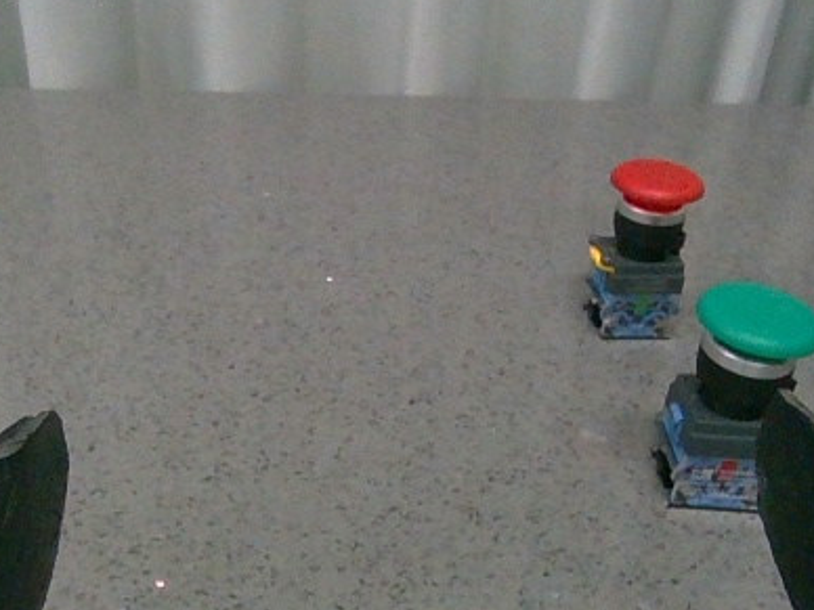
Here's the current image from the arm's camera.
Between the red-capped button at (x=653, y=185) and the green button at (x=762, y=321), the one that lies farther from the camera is the red-capped button.
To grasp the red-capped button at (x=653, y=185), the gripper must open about 3.7 centimeters.
